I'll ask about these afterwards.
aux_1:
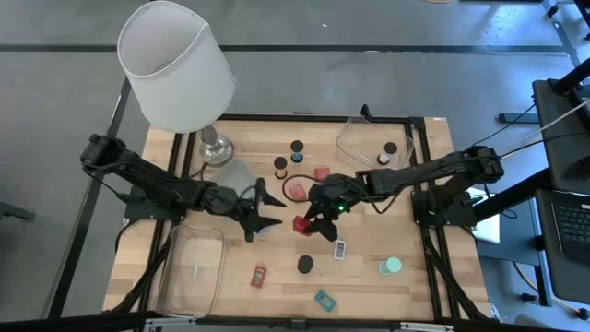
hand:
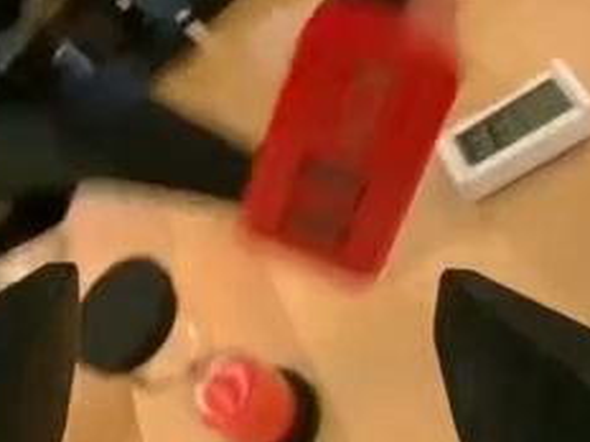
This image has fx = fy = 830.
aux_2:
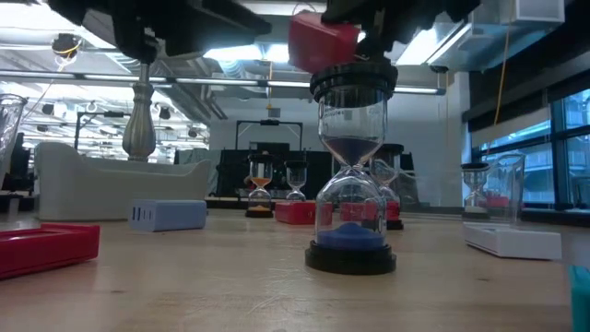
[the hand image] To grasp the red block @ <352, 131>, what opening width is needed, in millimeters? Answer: About 29mm.
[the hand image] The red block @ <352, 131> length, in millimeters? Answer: That's around 50mm.
